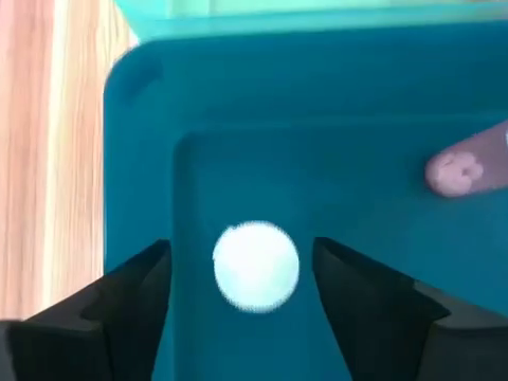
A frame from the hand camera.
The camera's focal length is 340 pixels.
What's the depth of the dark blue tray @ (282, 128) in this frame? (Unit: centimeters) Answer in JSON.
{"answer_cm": 17.1}

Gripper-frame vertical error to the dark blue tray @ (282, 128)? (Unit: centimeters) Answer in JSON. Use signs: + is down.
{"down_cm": -2.7}

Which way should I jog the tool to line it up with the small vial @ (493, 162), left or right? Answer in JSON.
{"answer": "right"}

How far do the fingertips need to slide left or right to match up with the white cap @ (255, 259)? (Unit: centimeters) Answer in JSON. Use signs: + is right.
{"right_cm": 0.3}

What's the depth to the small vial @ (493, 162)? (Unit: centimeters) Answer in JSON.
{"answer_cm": 11.8}

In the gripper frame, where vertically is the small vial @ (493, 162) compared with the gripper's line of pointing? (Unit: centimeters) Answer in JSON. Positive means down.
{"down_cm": -2.5}

